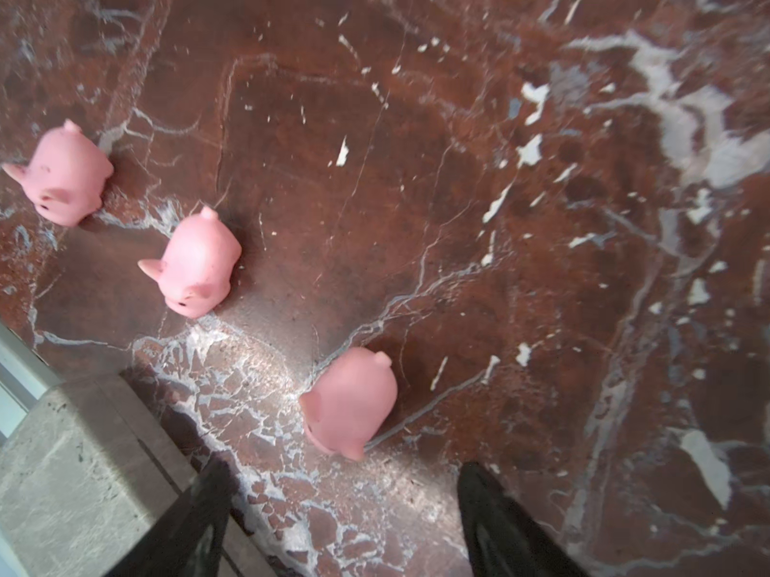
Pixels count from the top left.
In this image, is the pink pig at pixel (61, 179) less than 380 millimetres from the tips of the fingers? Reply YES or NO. YES.
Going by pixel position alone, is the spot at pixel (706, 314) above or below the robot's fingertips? Above.
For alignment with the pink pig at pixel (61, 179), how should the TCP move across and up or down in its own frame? Left by 138 millimetres, up by 61 millimetres.
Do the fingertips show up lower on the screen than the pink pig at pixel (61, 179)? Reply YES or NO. YES.
